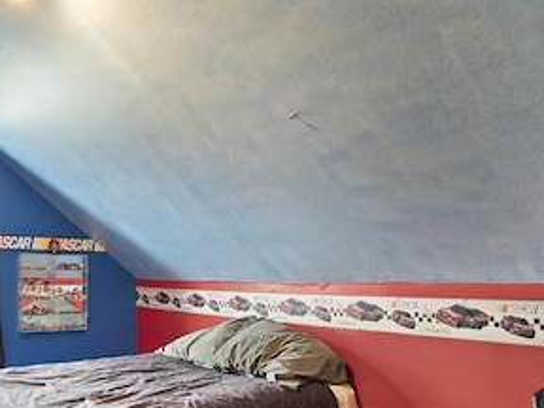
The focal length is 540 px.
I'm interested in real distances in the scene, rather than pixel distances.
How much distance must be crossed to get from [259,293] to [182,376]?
0.91 meters

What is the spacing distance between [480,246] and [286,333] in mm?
1241

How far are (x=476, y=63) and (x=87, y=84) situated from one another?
1.86m

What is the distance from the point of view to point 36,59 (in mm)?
2840

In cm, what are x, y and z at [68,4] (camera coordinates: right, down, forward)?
(-88, -84, 238)

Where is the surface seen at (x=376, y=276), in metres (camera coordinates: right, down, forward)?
(0.53, 0.39, 2.84)

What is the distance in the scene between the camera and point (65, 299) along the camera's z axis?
444cm

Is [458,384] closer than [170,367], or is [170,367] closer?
[458,384]

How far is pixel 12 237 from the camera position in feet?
13.8

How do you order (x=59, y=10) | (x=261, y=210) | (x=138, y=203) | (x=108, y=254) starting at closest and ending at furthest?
(x=59, y=10) → (x=261, y=210) → (x=138, y=203) → (x=108, y=254)

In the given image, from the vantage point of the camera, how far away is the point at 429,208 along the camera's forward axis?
2.26 meters

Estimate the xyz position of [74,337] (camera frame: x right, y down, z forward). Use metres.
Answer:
(-1.73, 1.16, 4.46)

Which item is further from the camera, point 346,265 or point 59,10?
point 346,265

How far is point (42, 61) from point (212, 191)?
1.11m

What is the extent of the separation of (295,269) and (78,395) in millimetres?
1422

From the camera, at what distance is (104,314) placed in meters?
4.66

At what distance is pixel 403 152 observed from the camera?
2.09 meters

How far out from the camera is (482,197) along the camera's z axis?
2.08 metres

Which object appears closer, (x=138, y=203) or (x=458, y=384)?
(x=458, y=384)

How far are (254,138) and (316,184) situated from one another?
1.12 ft

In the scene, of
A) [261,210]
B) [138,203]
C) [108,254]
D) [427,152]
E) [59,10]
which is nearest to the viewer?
[427,152]

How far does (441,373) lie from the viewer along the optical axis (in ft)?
8.39

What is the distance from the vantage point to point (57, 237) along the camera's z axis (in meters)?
4.47
